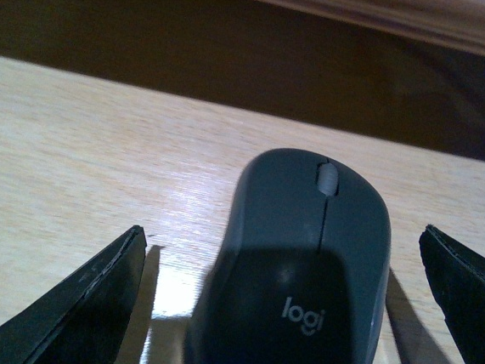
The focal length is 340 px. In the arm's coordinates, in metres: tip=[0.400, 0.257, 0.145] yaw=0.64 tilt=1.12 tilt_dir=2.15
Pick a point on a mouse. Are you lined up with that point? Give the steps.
Mouse: at (303, 253)
Spot straight below the gripper: (279, 239)
Gap right in the image ≈ 0.006 m
Gap up in the image ≈ -0.006 m
Image right, in the arm's axes = (cos(yaw), sin(yaw)) = (cos(0.64), sin(0.64)) = (0.802, 0.597)
Image up, in the arm's axes = (-sin(yaw), cos(yaw)) = (-0.597, 0.802)
Move = gap right * image right + gap up * image up = 0.006 * (0.802, 0.597) + (-0.006) * (-0.597, 0.802) = (0.008, -0.001) m
New position = tip + move = (0.400, 0.257) + (0.008, -0.001) = (0.408, 0.256) m
Length of the move = sqrt(0.008^2 + (-0.001)^2) = 0.008 m
Lined up (within 0.02 m)? 0.008 < 0.02, so yes
